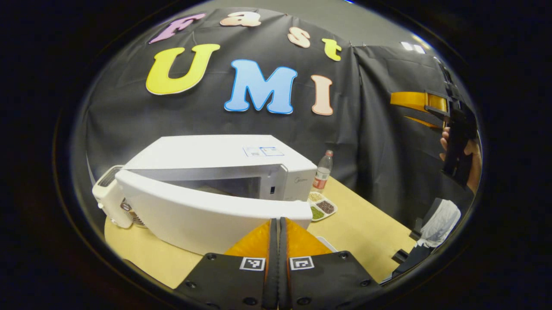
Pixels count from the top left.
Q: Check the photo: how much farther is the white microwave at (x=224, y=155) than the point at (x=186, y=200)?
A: around 16.7 centimeters
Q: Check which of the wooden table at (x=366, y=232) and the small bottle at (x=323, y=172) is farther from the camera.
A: the small bottle
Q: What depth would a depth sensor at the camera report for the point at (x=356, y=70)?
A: around 76.4 centimeters
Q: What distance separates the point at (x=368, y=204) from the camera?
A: around 56.4 centimeters
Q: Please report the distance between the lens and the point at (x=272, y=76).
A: around 59.4 centimeters
